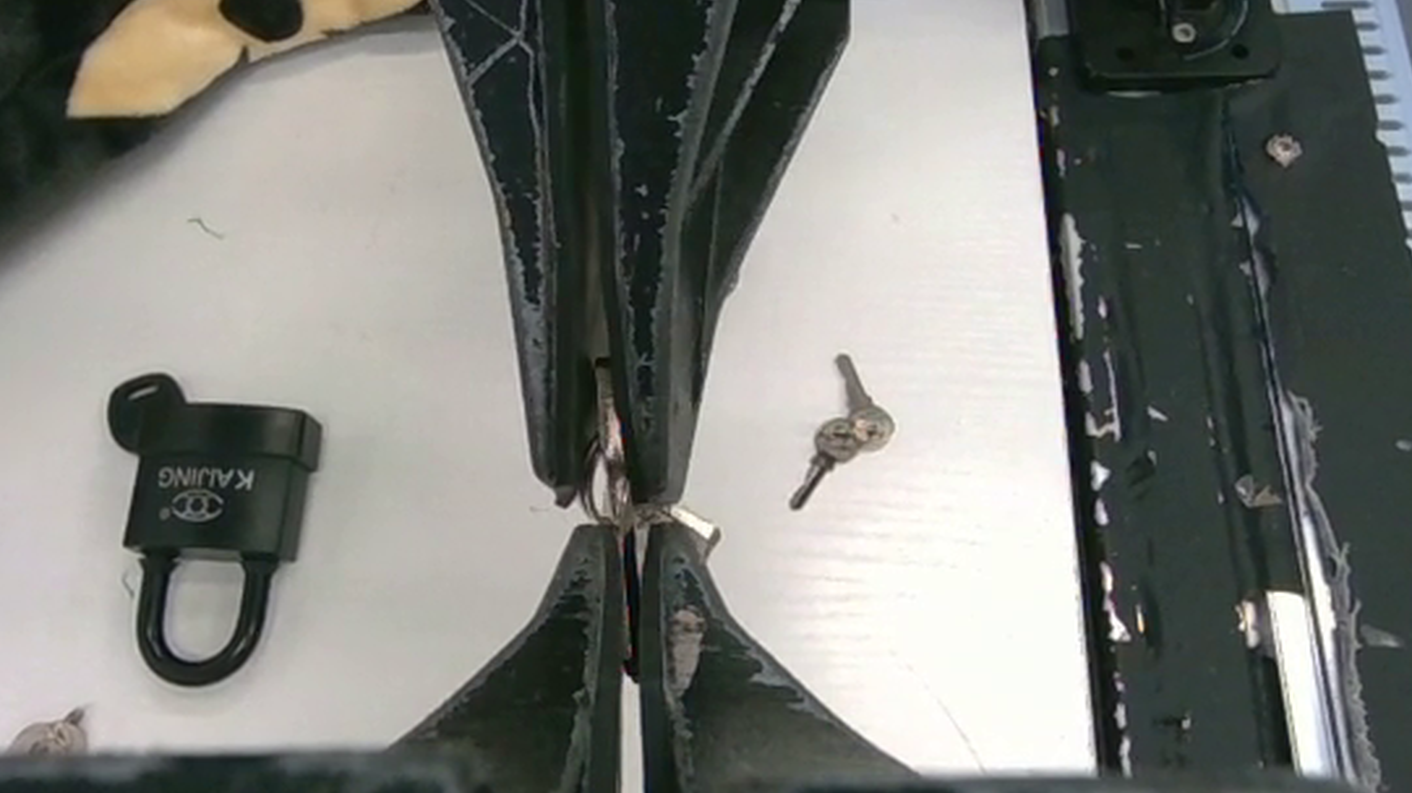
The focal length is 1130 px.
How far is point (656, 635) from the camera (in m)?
0.10
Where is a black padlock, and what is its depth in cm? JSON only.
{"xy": [225, 455], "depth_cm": 35.8}
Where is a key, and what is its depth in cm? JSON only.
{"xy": [841, 442], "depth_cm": 37.0}
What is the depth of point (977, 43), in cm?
42.6
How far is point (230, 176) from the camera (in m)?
0.43
